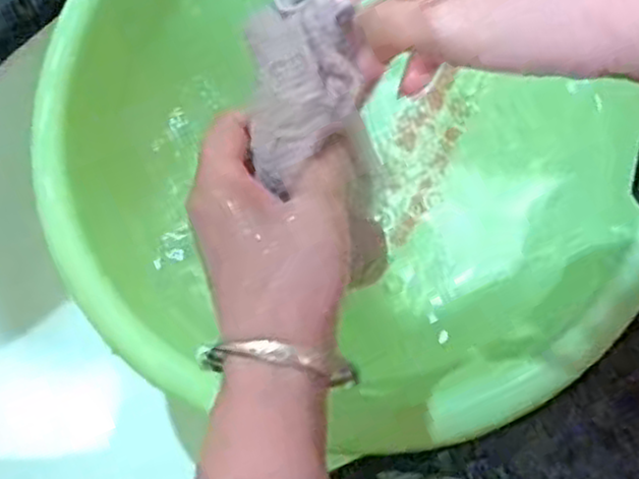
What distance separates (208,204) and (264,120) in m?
0.04

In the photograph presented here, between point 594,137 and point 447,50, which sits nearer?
point 447,50

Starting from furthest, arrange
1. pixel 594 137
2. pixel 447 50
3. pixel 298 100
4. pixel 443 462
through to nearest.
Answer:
pixel 594 137, pixel 443 462, pixel 298 100, pixel 447 50

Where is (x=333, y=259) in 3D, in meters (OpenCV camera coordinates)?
(0.005, 0.007, 0.290)

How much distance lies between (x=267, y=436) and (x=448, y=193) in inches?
10.84

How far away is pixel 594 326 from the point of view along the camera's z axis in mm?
380

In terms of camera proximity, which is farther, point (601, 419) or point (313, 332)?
point (601, 419)

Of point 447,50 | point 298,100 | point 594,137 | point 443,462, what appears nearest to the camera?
point 447,50

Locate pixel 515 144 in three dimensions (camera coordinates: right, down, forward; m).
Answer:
(0.126, -0.061, 0.490)

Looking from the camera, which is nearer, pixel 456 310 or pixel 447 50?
pixel 447 50

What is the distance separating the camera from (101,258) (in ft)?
1.32

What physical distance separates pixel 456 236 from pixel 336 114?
214mm

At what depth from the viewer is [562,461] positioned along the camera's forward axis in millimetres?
377

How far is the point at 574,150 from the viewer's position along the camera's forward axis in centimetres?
47.2

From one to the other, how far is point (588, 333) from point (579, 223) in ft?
0.35

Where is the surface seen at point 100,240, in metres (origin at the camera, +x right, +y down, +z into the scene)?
(-0.115, 0.000, 0.405)

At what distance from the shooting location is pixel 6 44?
42.4 cm

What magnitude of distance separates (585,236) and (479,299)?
0.243ft

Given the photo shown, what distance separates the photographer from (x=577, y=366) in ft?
1.22

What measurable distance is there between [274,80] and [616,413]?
232 mm

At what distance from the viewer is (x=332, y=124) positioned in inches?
12.00

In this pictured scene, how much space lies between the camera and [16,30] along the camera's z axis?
1.395 ft

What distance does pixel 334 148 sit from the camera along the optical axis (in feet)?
1.00
